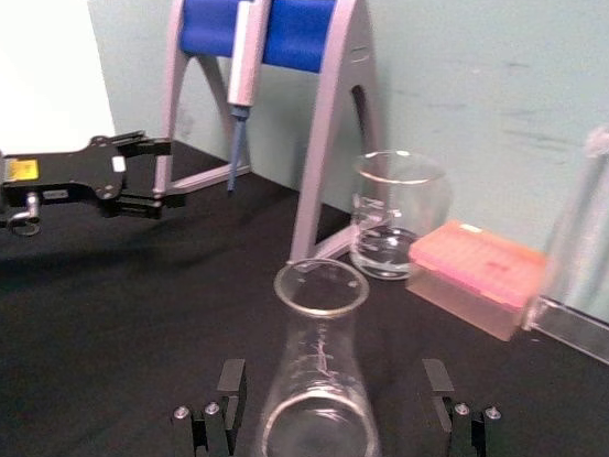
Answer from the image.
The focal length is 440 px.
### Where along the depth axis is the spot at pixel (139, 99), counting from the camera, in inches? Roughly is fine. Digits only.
38

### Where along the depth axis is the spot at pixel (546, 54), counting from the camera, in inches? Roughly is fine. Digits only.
15

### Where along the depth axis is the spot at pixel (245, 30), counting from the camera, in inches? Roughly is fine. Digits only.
18

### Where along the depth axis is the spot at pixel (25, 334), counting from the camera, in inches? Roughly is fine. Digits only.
15

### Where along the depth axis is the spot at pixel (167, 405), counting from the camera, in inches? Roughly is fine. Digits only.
13

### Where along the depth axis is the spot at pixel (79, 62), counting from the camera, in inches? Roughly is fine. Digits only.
39

